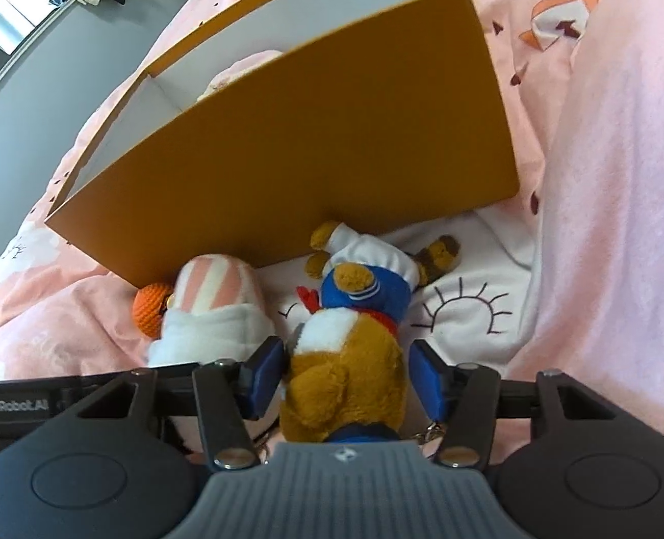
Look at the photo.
Q: Check: the pink printed bedding at x=650, y=168 nearer than 8 in to camera?
A: yes
Q: Range to the spot at x=45, y=181? Round it.
A: The spot at x=45, y=181 sits about 45 in away.
Q: Depth estimate for the spot at x=117, y=245, please. Round it.
A: Estimated at 9 in.
Q: which one closer to camera, the spot at x=367, y=140 or the spot at x=597, y=463?
A: The spot at x=597, y=463, it seems.
Q: What depth would a depth sensor at the camera report for the spot at x=329, y=62? Round it.
A: About 5 in.
